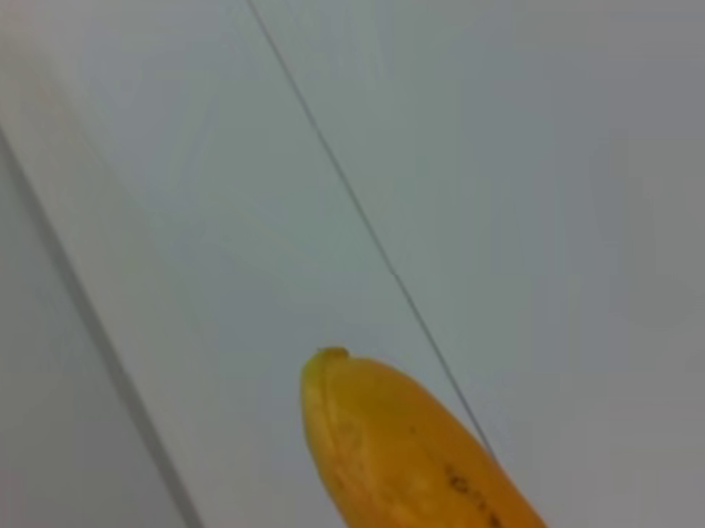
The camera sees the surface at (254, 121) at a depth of 63.3 cm.
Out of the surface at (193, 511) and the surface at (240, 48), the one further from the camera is the surface at (193, 511).
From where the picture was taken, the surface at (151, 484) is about 117.9 cm away.
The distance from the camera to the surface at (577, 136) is 42.0 cm.
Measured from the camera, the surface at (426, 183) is 51.7 cm away.
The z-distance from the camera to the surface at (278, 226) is 66.9 cm.
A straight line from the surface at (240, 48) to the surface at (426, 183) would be 17.6 cm long.
